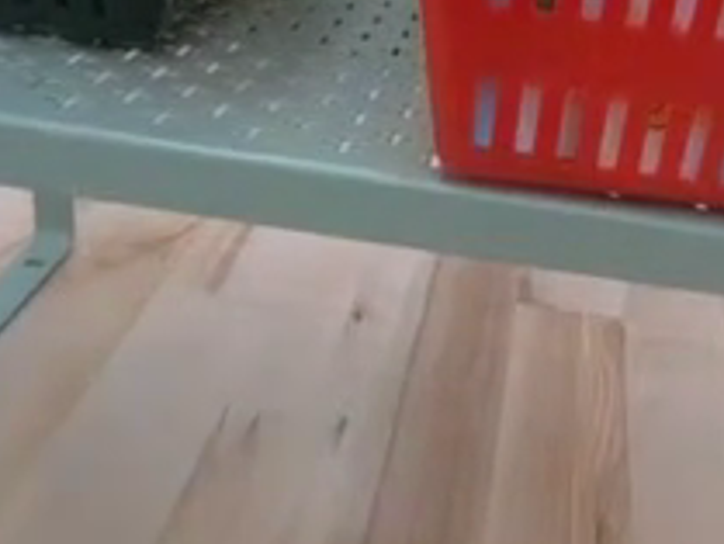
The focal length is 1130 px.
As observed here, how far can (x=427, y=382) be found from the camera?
0.392m

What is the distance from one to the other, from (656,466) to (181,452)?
14.9 cm

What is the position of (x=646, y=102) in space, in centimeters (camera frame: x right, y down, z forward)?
(4.7, -2.8, 18.5)

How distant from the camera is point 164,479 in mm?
338

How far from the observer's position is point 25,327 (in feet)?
1.344

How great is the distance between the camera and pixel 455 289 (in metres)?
0.455

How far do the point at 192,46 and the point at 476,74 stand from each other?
82 mm

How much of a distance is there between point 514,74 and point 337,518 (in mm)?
177

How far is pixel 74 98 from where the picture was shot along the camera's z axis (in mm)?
216

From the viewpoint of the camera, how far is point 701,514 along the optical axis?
1.100ft

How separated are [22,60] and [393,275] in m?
0.243

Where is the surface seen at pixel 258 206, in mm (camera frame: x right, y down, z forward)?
(-17, -11, 203)

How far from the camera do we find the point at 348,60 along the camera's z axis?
0.250 m

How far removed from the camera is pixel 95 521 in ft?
1.054

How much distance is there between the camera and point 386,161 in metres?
0.203

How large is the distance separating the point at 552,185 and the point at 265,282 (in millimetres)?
261

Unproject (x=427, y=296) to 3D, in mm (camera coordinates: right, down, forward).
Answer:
(27, 10, 448)
